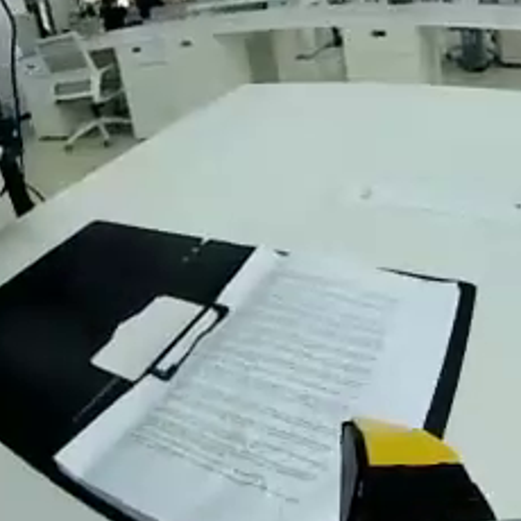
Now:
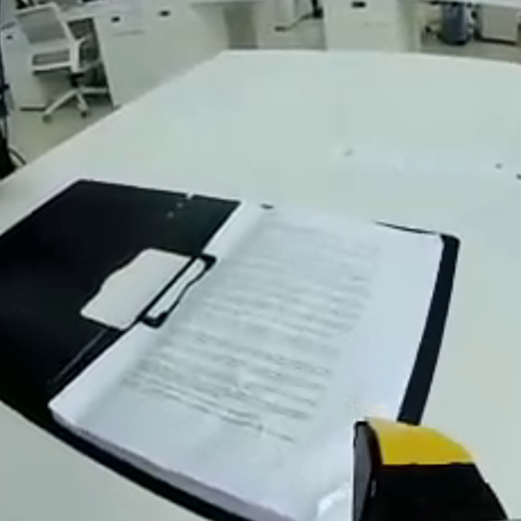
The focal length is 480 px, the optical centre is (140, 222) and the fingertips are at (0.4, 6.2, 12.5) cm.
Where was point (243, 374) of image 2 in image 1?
[250, 433]
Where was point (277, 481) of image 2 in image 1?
out of view
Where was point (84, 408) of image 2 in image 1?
[91, 462]
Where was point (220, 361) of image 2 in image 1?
[228, 418]
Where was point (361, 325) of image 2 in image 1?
[372, 380]
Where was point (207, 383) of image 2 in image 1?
[213, 441]
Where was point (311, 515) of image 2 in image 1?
out of view
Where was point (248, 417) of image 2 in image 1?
[252, 477]
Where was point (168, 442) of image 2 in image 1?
[173, 501]
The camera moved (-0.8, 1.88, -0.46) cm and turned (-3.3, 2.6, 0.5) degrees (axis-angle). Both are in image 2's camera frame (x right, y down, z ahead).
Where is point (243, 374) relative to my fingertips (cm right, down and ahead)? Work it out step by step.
Match in image 1: (250, 433)
Lens distortion: too large to triangulate
Depth ≈ 30.7 cm
Right of the camera ≈ 6.9 cm
Down from the camera ≈ 10.3 cm
From the fingertips = (right, down, depth) - fingertips = (6.9, 10.3, 30.7) - (0.4, 6.2, 12.5) = (6.5, 4.1, 18.2) cm
Between the fingers? no
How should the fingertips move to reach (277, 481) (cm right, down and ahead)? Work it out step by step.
Match in image 1: out of view, so can't triangulate
Depth ≈ 22.7 cm
Right of the camera ≈ 7.4 cm
Down from the camera ≈ 14.1 cm
From the fingertips = (right, down, depth) - fingertips = (7.4, 14.1, 22.7) - (0.4, 6.2, 12.5) = (7.0, 7.9, 10.2) cm
Between the fingers? no
